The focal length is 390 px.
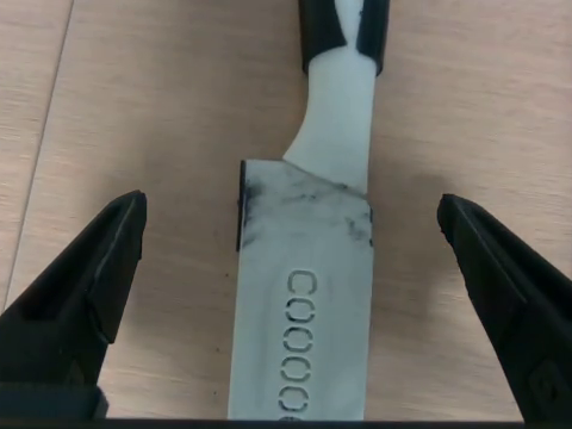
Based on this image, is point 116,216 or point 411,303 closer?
point 116,216

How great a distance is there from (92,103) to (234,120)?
0.172 feet

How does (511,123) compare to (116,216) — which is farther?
(511,123)

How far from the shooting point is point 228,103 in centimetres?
14.5

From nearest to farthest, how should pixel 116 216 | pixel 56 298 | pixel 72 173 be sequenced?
1. pixel 56 298
2. pixel 116 216
3. pixel 72 173

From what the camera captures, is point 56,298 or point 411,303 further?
point 411,303

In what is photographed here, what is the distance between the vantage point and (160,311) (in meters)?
0.138

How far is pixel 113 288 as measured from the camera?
0.321 feet

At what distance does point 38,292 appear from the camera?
81 mm

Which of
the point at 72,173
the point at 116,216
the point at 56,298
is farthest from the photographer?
the point at 72,173

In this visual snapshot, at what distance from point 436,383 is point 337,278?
2.26 inches

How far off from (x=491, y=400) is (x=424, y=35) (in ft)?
0.453

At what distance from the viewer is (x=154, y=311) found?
0.137 metres

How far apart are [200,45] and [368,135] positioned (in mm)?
71

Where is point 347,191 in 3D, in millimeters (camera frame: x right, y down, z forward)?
(20, -8, 130)

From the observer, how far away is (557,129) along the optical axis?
6.08 inches

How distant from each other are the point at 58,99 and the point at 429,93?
0.139 meters

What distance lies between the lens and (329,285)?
12.4cm

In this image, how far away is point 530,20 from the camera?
156mm

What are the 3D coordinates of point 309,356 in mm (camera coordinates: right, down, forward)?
(7, 44, 120)

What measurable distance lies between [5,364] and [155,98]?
0.337 ft

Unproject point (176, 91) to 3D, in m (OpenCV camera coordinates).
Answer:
(-0.041, -0.046, 0.142)

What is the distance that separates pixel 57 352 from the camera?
0.072 m
